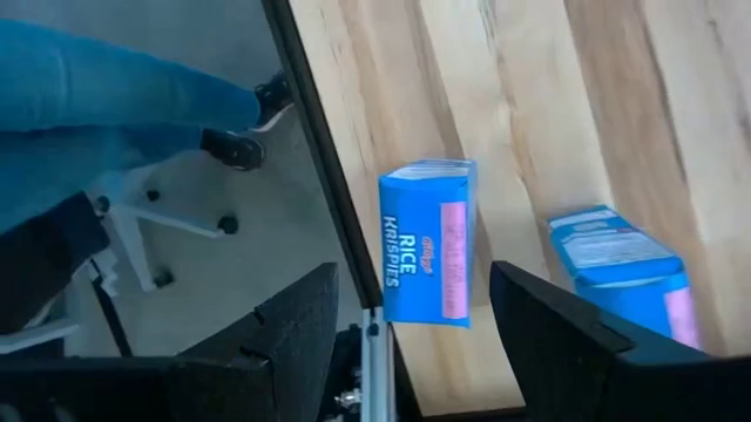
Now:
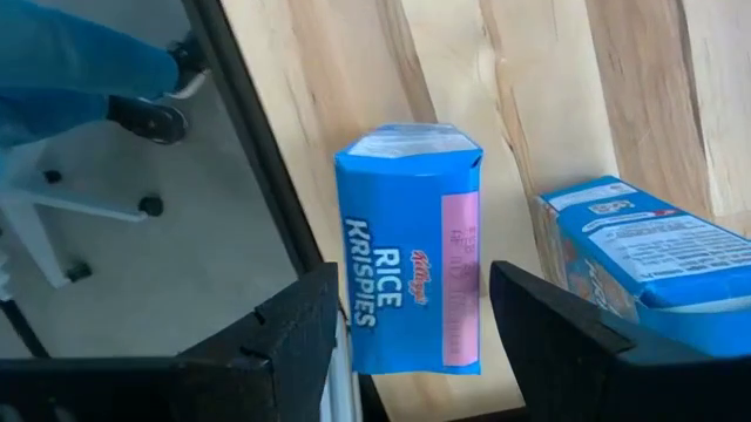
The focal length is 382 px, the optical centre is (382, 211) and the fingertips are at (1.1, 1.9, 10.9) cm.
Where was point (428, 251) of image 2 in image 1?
[433, 238]
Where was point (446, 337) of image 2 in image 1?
[444, 296]
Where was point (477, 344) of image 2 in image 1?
[465, 303]
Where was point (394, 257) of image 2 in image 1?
[412, 240]
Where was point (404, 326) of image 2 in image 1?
[417, 287]
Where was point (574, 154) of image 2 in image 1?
[575, 187]
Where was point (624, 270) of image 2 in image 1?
[572, 262]
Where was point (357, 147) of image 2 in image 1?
[394, 173]
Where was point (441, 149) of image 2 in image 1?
[446, 175]
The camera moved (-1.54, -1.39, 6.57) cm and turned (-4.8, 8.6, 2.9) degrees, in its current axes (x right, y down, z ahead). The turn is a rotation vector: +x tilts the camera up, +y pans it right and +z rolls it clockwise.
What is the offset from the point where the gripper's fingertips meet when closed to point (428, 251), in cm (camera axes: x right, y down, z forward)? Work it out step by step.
Match in image 1: (433, 238)
Lens distortion: small
Without the rotation = (433, 238) rotated by (4.8, -8.6, -2.9) degrees = (376, 205)
Shift in x = 376 - 428 = -52 px
Pixels from centre = 376 - 382 = -6 px
Depth = (focal length * move right - pixels from centre * move ahead) / shift = (382 * (-1.54) - (-6) * 6.57) / (-52) = (-588.28 - (-39.42)) / (-52) = -548.86 / (-52) = 10.6 cm
Right of the camera = (x - centre x) * depth / focal length = (428 - 382) * 10.6 / 382 = 1.3 cm
Down from the camera = (y - centre y) * depth / focal length = (251 - 211) * 10.6 / 382 = 1.1 cm
Offset = (right, down, depth) - fingertips = (1.3, 1.1, 10.6) - (1.1, 1.9, 10.9) = (0.2, -0.8, -0.3) cm
Between the fingers? yes
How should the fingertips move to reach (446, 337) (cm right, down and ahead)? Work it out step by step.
Match in image 1: (444, 296)
Lens distortion: small
Without the rotation = (444, 296) rotated by (4.8, -8.6, -2.9) degrees = (389, 260)
Shift in y = 260 - 337 = -77 px
Pixels from centre = 260 - 211 = 49 px
Depth = (focal length * move down - pixels from centre * move ahead) / shift = (382 * (-1.39) - 49 * 6.57) / (-77) = (-530.98 - 321.93) / (-77) = -852.91 / (-77) = 11.1 cm
Right of the camera = (x - centre x) * depth / focal length = (446 - 382) * 11.1 / 382 = 1.9 cm
Down from the camera = (y - centre y) * depth / focal length = (337 - 211) * 11.1 / 382 = 3.7 cm
Offset = (right, down, depth) - fingertips = (1.9, 3.7, 11.1) - (1.1, 1.9, 10.9) = (0.8, 1.8, 0.2) cm
Between the fingers? maybe
